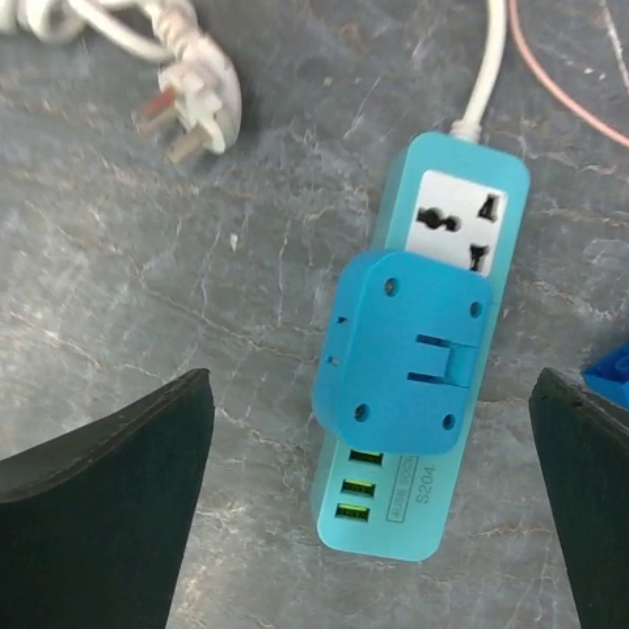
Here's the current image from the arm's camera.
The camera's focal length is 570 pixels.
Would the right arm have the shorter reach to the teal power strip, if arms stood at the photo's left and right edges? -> Yes.
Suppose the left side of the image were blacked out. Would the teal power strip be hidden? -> No.
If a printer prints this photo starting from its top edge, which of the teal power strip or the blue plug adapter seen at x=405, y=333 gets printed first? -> The teal power strip.
